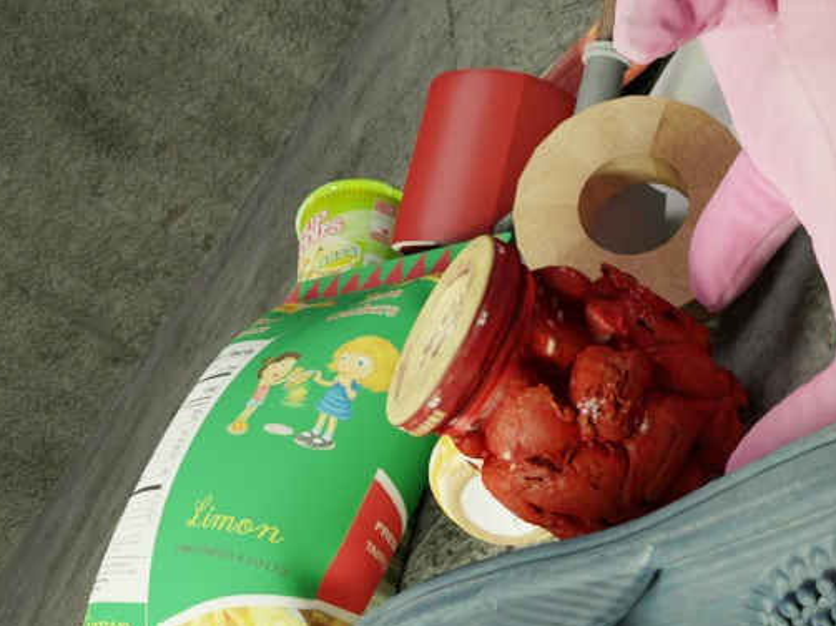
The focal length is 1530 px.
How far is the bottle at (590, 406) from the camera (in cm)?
51.6
